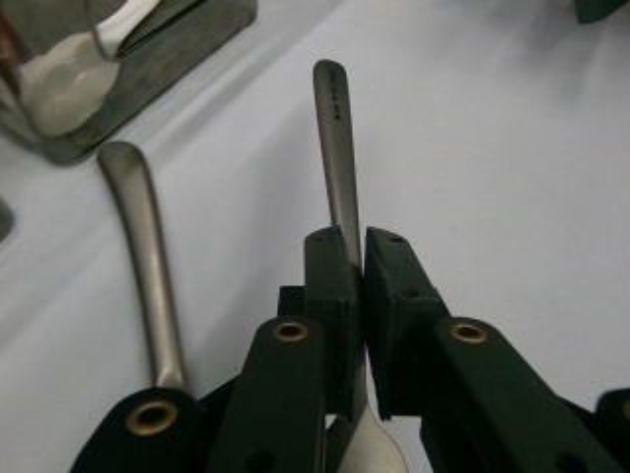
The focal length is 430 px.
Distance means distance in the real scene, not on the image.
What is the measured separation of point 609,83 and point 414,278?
25.1 cm

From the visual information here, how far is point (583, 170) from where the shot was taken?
20.9 cm

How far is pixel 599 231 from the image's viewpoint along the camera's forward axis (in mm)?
188

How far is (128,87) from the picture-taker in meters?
0.18

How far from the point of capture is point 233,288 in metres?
0.15

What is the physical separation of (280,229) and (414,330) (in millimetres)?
102

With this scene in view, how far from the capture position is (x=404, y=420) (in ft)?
0.40

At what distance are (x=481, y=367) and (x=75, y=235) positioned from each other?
15.1 centimetres

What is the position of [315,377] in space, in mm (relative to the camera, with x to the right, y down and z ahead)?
(0, 20, 60)

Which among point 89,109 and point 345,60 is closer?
point 89,109

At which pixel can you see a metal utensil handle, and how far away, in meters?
(337, 148), 0.115 meters

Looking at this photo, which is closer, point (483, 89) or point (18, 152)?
point (18, 152)

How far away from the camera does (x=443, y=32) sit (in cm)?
26.5

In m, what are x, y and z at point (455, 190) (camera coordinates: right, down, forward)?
(0.064, -0.021, 0.193)

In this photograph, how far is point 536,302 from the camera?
0.17 meters

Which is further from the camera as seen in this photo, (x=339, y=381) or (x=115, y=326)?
(x=115, y=326)

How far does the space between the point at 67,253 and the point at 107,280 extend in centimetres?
2.0

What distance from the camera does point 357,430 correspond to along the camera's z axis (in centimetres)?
8.1
